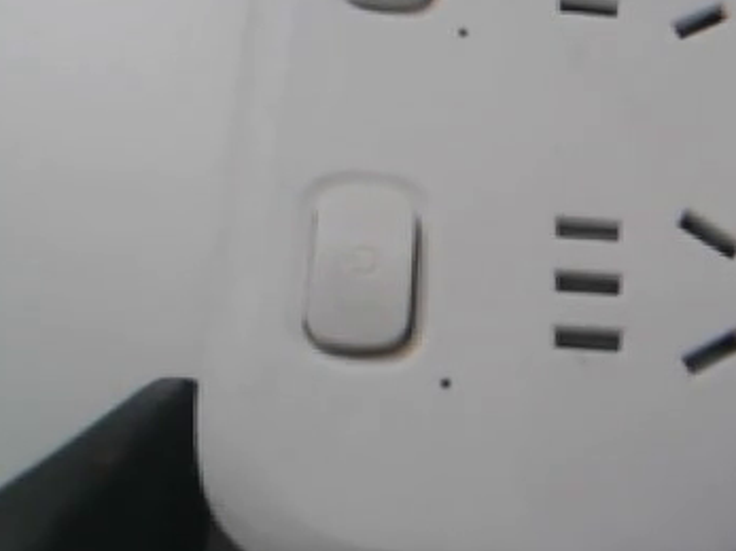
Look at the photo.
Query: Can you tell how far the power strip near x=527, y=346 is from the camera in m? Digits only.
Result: 0.113
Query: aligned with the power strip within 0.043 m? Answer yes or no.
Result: yes
